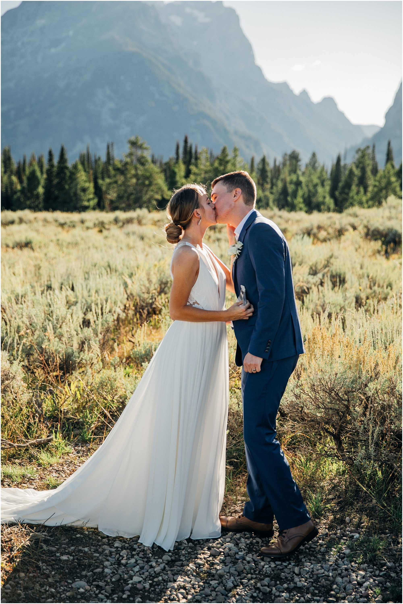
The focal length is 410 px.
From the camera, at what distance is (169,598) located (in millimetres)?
2299

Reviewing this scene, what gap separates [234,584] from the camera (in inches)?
95.4

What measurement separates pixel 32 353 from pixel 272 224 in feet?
13.1

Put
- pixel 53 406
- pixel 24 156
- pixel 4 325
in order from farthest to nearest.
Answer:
1. pixel 24 156
2. pixel 4 325
3. pixel 53 406

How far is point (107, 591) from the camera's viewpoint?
2.32 m

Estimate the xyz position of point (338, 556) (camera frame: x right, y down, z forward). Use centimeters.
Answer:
(86, 159, 259)

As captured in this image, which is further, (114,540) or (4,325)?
(4,325)

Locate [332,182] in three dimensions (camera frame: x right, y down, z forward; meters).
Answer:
(18.86, -17.21, 59.50)

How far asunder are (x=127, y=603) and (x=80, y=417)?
2.35 metres

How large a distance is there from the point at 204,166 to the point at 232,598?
48445 mm

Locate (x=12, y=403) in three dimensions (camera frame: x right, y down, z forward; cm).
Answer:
(-201, 108, 440)

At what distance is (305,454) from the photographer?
357 cm

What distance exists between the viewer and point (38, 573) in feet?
7.93

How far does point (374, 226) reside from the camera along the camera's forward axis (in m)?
13.7

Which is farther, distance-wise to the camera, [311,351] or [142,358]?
[142,358]

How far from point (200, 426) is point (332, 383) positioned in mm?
1134

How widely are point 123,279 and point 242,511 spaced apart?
609 cm

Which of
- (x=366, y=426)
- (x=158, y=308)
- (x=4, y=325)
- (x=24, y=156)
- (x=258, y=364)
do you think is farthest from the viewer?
(x=24, y=156)

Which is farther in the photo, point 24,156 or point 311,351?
point 24,156

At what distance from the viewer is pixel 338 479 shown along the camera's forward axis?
327 cm

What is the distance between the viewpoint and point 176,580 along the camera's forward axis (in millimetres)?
2424

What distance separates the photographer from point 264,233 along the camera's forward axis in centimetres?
255

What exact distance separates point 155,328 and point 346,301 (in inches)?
119
